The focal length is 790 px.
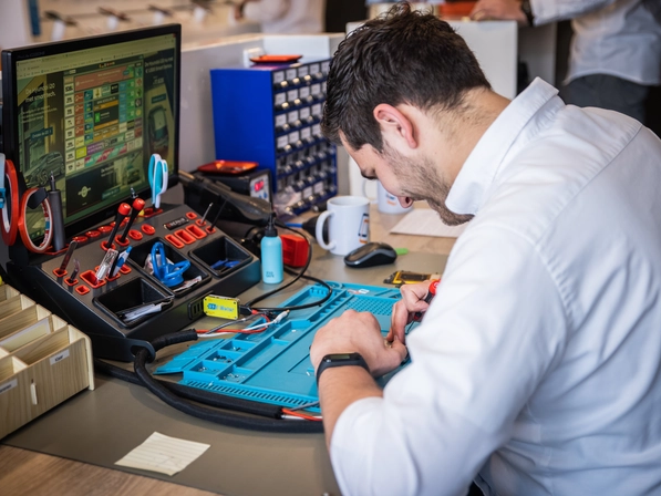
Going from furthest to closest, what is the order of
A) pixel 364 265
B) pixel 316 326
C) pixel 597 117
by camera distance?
pixel 364 265 > pixel 316 326 > pixel 597 117

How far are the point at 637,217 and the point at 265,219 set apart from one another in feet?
3.13

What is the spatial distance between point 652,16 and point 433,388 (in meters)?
2.70

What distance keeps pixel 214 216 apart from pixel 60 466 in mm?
817

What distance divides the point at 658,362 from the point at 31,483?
0.73 metres

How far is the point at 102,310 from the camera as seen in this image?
124 cm

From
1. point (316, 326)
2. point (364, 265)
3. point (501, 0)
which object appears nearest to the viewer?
point (316, 326)

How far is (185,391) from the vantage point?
1.10 meters

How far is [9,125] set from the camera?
1.17 meters

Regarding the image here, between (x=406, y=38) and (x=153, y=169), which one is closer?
(x=406, y=38)

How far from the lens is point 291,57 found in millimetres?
2065

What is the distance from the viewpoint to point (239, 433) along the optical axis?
1039 millimetres

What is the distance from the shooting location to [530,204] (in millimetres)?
801

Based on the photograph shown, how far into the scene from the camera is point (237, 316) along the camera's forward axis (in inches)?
54.1

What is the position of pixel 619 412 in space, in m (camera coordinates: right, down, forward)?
(0.30, 0.17, 0.83)

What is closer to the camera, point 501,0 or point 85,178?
point 85,178

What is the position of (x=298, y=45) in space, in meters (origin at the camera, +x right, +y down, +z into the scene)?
(-0.09, -0.57, 2.22)

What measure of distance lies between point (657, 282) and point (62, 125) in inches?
36.6

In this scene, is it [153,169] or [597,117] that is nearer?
[597,117]

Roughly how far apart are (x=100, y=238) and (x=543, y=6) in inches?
81.7

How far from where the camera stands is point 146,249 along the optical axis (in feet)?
4.71

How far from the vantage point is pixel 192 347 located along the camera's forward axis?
1256mm

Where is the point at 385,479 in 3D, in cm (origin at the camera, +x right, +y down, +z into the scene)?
(5, 22, 77)
